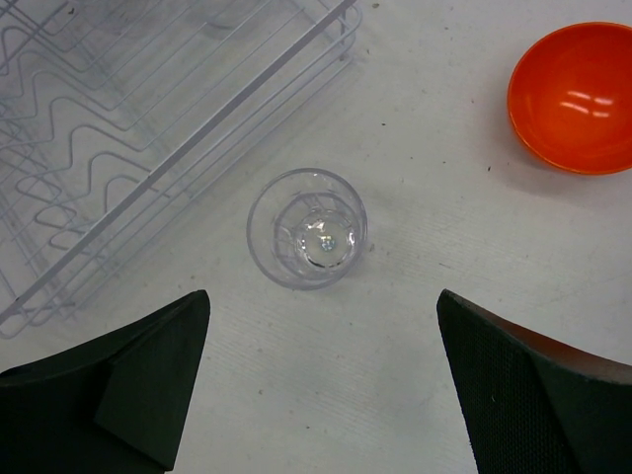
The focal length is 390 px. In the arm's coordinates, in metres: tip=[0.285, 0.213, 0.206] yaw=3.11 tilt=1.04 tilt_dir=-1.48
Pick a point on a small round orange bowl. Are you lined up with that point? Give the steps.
Small round orange bowl: pixel (569, 94)
Where the gripper would land if it went straight down: (365, 296)
Gap right in the picture ≈ 0.162 m
Gap up in the picture ≈ 0.155 m
Picture right, in the arm's axes = (cos(yaw), sin(yaw)) = (cos(3.11), sin(3.11)) = (-1.000, 0.032)
Picture up, in the arm's axes = (-sin(yaw), cos(yaw)) = (-0.032, -1.000)
Move = gap right × picture right + gap up × picture up = 0.162 × (-1.000, 0.032) + 0.155 × (-0.032, -1.000) = (-0.167, -0.150) m
Target = tip + move = (0.285, 0.213) + (-0.167, -0.150) = (0.118, 0.063) m
Length of the move = √((-0.167)² + (-0.150)²) = 0.224 m
Lined up (within 0.02 m)? 0.224 ≥ 0.02, so no
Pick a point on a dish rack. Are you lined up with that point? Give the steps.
Dish rack: pixel (134, 99)
Where the gripper would land if it went straight down: (365, 296)
Gap right in the picture ≈ -0.234 m
Gap up in the picture ≈ 0.202 m
Picture right, in the arm's axes = (cos(yaw), sin(yaw)) = (cos(3.11), sin(3.11)) = (-1.000, 0.032)
Picture up, in the arm's axes = (-sin(yaw), cos(yaw)) = (-0.032, -1.000)
Move = gap right × picture right + gap up × picture up = -0.234 × (-1.000, 0.032) + 0.202 × (-0.032, -1.000) = (0.228, -0.209) m
Target = tip + move = (0.285, 0.213) + (0.228, -0.209) = (0.513, 0.004) m
Length of the move = √(0.228² + (-0.209)²) = 0.309 m
Lined up (within 0.02 m)? 0.309 ≥ 0.02, so no
